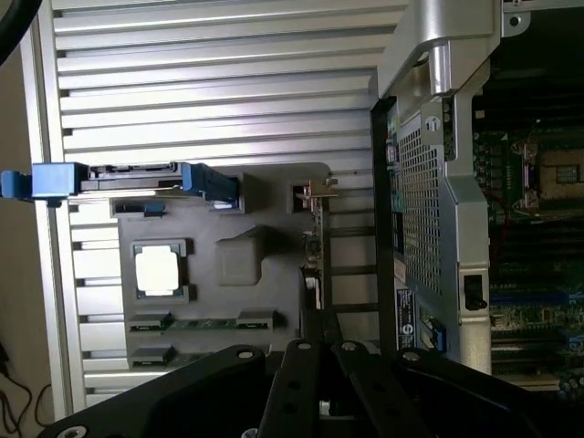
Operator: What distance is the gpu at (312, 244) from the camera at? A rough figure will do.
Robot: 0.30 m.
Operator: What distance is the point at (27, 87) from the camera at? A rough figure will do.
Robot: 0.37 m.
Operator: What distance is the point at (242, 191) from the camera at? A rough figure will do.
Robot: 0.33 m.
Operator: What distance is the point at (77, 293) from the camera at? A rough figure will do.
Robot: 0.38 m.
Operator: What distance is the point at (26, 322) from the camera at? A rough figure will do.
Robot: 1.32 m.
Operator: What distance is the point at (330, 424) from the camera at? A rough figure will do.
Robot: 0.08 m.
